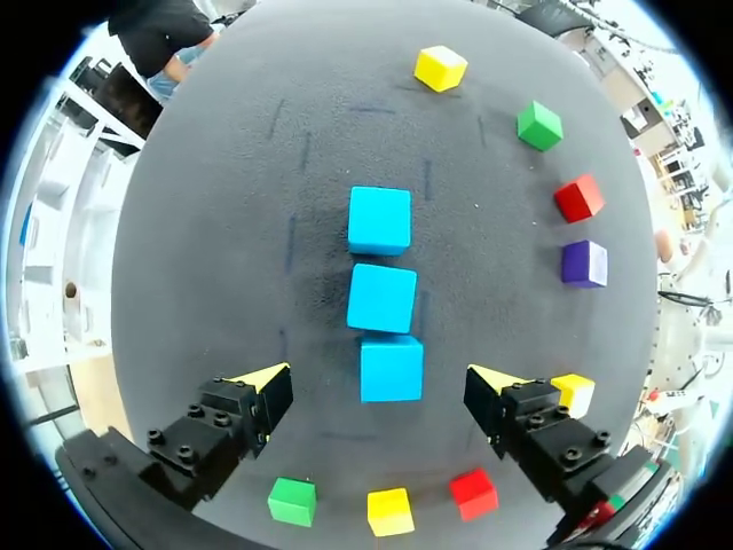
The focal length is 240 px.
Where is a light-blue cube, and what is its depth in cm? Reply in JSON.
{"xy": [380, 214], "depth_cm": 11.4}
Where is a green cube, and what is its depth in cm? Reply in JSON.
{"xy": [538, 125], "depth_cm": 12.9}
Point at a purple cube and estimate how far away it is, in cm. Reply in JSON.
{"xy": [584, 258], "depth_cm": 12.6}
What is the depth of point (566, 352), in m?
0.147
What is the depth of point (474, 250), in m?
0.147
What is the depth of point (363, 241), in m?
0.113
